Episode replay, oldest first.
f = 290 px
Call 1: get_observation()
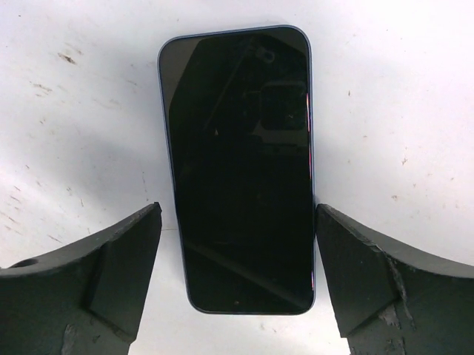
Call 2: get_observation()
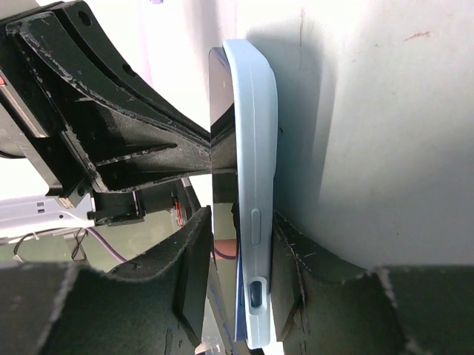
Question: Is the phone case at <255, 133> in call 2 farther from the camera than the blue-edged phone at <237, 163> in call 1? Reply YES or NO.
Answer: NO

